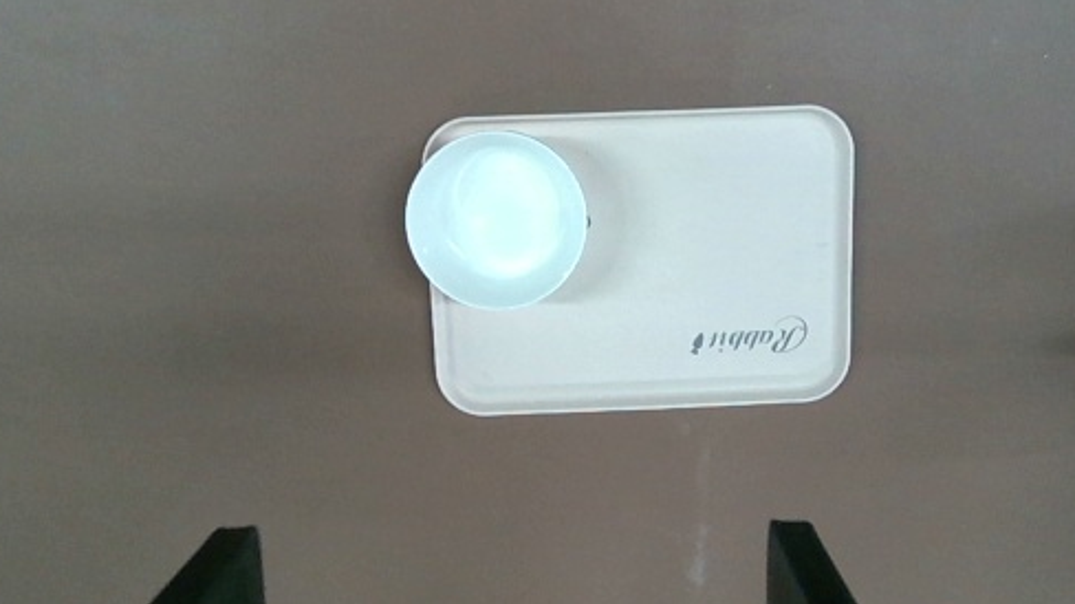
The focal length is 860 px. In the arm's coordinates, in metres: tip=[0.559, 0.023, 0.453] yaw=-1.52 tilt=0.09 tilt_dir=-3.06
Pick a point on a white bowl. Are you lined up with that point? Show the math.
White bowl: at (494, 212)
Where the gripper would land: (556, 198)
Error right in the image ~ -0.044 m
Error up in the image ~ -0.011 m
Image right, in the arm's axes = (cos(yaw), sin(yaw)) = (cos(-1.52), sin(-1.52)) = (0.051, -0.999)
Image up, in the arm's axes = (-sin(yaw), cos(yaw)) = (0.999, 0.051)
Move = error right * image right + error up * image up = -0.044 * (0.051, -0.999) + (-0.011) * (0.999, 0.051) = (-0.013, 0.043) m
Target = tip + move = (0.559, 0.023) + (-0.013, 0.043) = (0.546, 0.066) m
Length of the move = sqrt((-0.013)**2 + 0.043**2) = 0.045 m
Lined up (within 0.02 m)? 0.045 >= 0.02, so no
